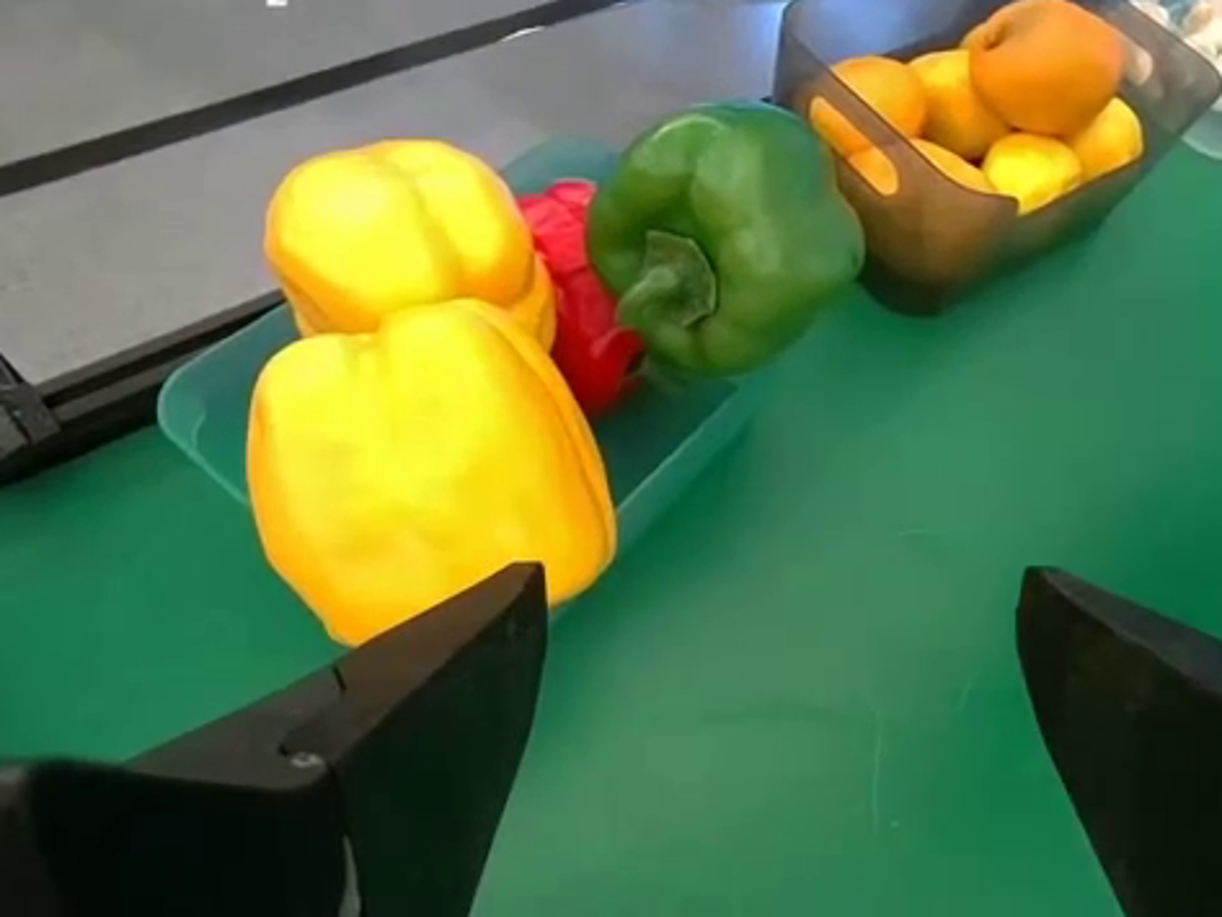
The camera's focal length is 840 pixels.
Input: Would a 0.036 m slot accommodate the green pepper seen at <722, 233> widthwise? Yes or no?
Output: no
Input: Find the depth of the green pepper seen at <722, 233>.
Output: 23 cm
